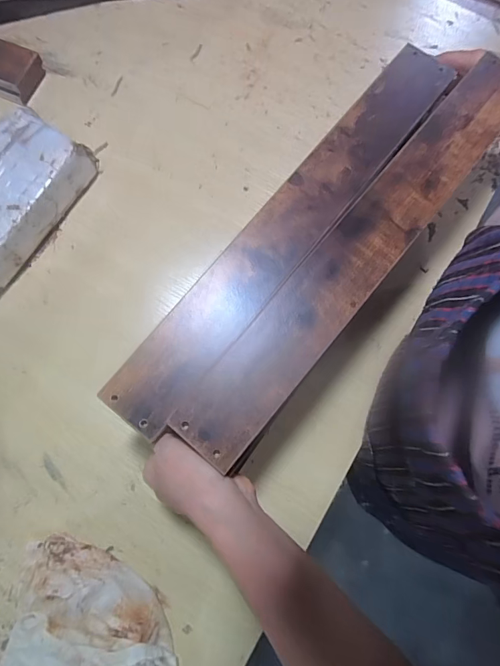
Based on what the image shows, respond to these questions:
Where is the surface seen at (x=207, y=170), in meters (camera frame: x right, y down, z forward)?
(-0.060, -0.224, 0.518)

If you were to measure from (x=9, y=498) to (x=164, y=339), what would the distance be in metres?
0.28

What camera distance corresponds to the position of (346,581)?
122.8 centimetres

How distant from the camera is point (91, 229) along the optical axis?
19.35 inches

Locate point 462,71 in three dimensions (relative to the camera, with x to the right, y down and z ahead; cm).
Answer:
(22.2, -27.3, 40.4)

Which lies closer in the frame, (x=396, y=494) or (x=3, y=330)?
(x=396, y=494)

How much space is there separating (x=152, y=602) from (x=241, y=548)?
19.9 cm

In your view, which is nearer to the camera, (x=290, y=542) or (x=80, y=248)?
(x=290, y=542)

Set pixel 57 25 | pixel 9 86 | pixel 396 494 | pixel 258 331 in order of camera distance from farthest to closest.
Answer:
1. pixel 57 25
2. pixel 9 86
3. pixel 396 494
4. pixel 258 331

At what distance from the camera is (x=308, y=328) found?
31.1 centimetres

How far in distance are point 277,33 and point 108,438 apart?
0.63m

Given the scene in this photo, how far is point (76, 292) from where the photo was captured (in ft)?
1.55

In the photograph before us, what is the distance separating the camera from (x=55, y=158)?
17.35 inches

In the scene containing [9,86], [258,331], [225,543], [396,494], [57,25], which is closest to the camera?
[225,543]

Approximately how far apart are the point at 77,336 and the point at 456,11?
74.7 centimetres

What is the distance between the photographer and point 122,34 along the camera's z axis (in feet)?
1.84

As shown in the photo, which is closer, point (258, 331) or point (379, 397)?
point (258, 331)

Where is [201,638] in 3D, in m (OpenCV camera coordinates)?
(-0.050, 0.316, 0.396)

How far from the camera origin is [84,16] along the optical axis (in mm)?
573

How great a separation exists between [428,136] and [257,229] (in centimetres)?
18.1

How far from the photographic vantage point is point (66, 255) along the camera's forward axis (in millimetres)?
481

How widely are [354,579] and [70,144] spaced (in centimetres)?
139.4

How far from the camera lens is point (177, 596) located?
0.40m
